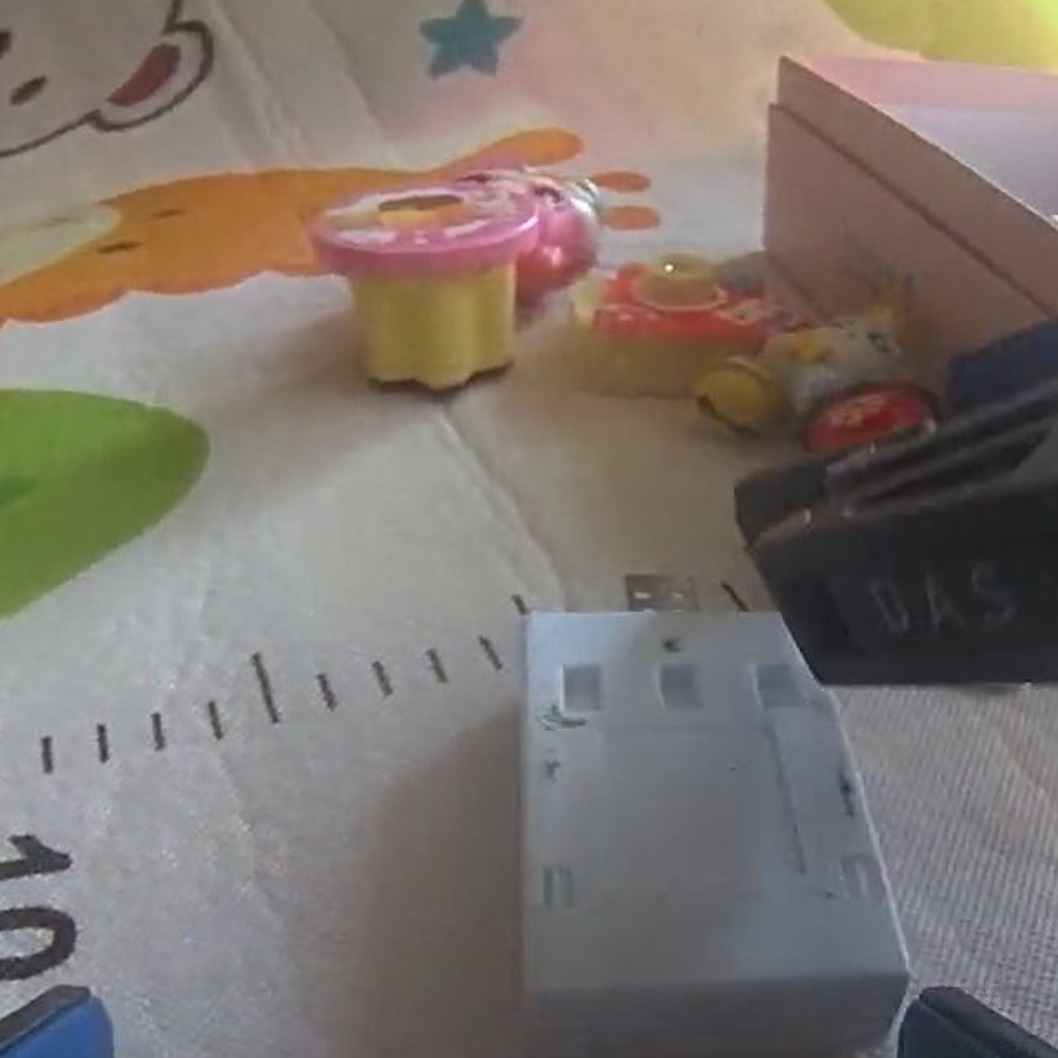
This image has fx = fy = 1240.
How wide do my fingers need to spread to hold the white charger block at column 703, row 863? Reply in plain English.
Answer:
Around 4.8 cm, I'd say.
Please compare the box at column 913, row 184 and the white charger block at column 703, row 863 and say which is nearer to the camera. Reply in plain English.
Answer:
The white charger block is the nearer one.
